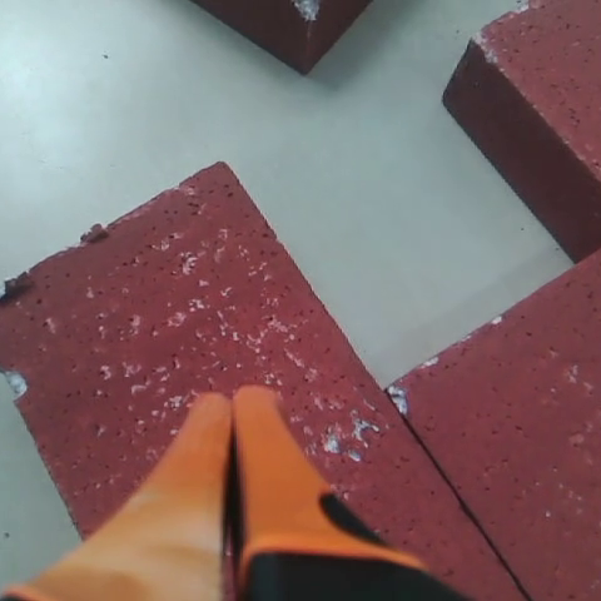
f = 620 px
end effector tip to the flecked brick seen at x=177, y=338 distance: 11.9 centimetres.
